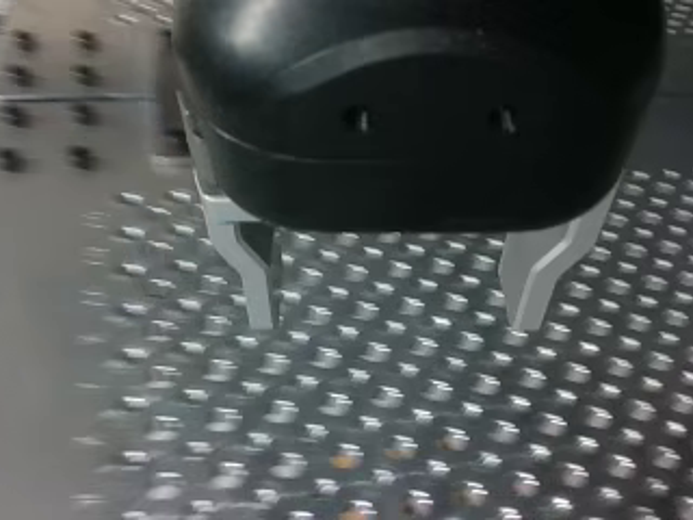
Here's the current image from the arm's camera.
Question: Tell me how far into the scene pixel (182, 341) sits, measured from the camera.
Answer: 24.5 centimetres

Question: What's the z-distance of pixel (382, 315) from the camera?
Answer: 26.8 centimetres

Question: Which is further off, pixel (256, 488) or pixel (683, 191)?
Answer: Pixel (683, 191)

